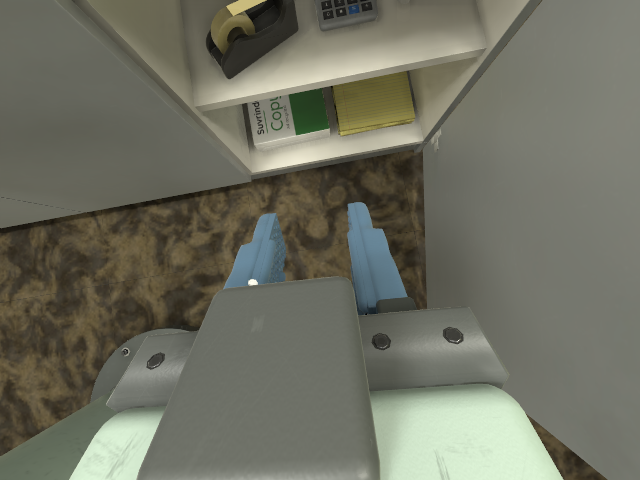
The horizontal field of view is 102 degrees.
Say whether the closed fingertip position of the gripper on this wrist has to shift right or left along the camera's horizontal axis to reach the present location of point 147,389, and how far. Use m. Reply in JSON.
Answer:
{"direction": "left", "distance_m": 0.040}

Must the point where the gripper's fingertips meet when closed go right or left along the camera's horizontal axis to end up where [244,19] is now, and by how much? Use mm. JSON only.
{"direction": "left", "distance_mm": 111}

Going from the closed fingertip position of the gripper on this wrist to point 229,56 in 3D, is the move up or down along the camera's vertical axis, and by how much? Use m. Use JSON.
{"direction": "up", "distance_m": 0.281}

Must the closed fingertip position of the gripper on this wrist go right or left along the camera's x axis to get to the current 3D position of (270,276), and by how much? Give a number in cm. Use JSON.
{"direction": "left", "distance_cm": 2.1}

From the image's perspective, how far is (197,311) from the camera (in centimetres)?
82.4

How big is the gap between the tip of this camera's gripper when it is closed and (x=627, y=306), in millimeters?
287

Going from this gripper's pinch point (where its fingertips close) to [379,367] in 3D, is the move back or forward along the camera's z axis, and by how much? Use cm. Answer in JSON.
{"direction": "back", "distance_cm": 9.7}

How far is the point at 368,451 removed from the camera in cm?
3.2

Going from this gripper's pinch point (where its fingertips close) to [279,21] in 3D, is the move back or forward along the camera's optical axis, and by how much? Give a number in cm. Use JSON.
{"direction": "forward", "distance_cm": 25.3}

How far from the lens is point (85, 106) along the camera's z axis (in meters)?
0.359

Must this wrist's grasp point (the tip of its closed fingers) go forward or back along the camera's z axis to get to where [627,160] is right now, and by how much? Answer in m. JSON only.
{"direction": "forward", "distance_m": 0.067}

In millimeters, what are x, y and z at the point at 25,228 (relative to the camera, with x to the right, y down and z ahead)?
(-1001, -39, 877)

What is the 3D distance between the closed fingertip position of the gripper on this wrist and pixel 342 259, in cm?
65.9

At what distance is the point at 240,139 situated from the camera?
69.1cm

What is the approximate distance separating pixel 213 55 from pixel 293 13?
0.146 m

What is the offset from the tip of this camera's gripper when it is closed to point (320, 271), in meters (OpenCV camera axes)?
(0.005, 0.106, 0.652)

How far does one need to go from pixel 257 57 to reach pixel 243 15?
59 mm

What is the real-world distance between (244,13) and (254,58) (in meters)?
0.058

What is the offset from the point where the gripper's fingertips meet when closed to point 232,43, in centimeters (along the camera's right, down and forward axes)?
(-13.1, -29.4, 23.8)

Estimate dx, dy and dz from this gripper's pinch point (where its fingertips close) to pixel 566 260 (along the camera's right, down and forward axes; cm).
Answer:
(27.4, 3.0, 12.6)
